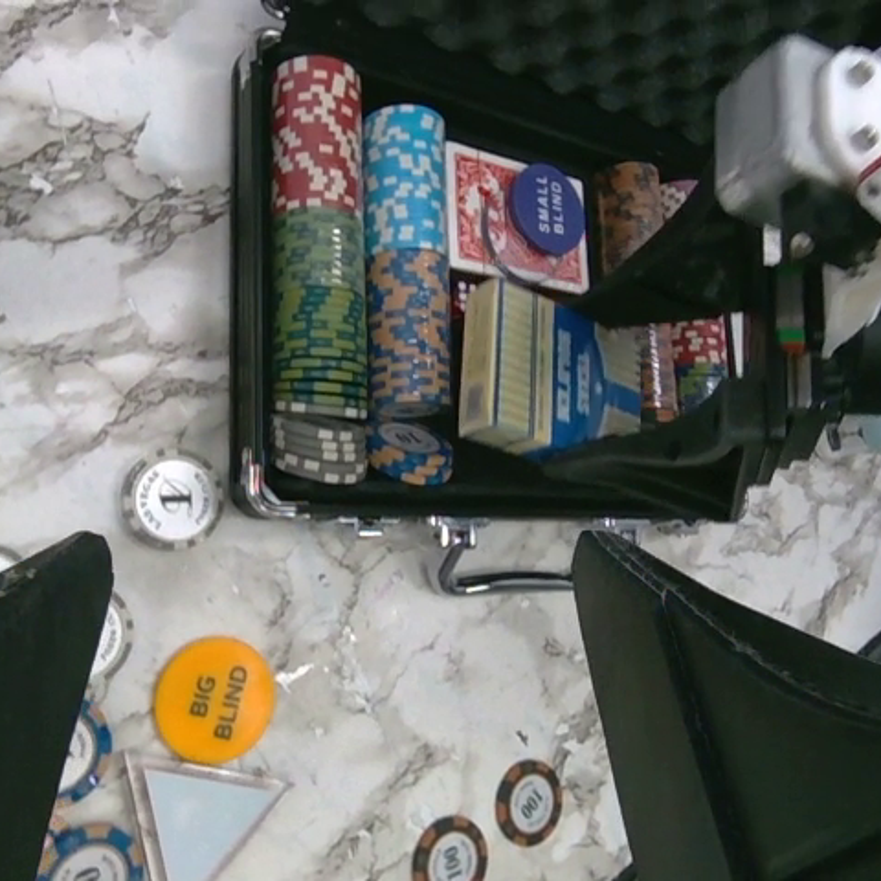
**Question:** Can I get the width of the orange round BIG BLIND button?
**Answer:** about 0.048 m

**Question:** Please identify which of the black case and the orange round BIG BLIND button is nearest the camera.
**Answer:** the orange round BIG BLIND button

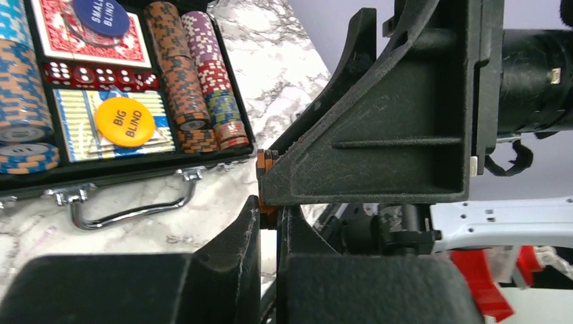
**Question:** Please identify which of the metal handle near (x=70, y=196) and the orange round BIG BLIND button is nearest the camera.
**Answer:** the metal handle

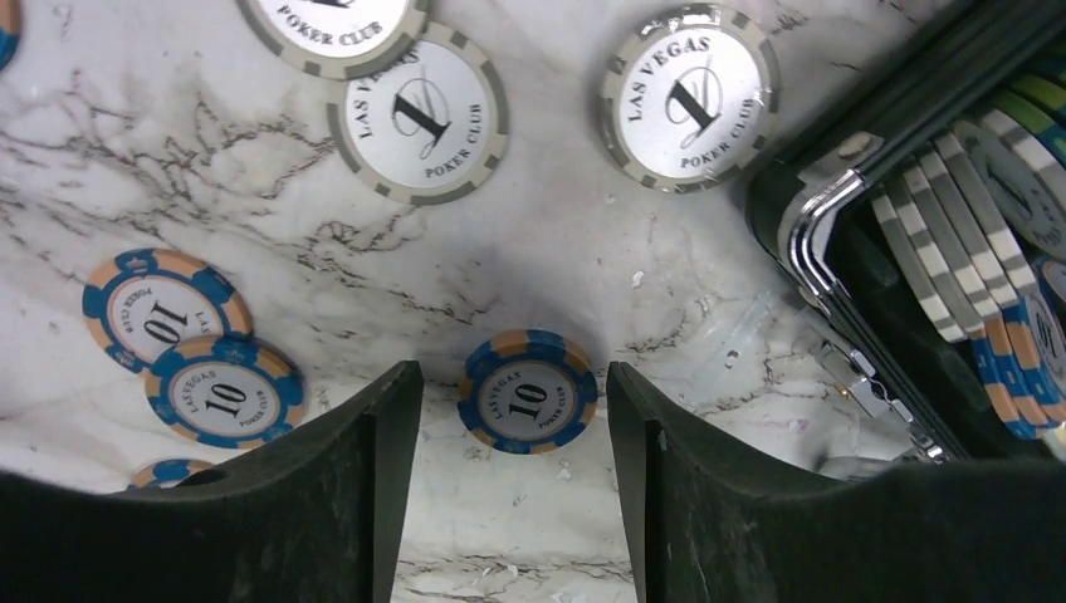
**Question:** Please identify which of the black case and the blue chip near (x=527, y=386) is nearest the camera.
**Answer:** the black case

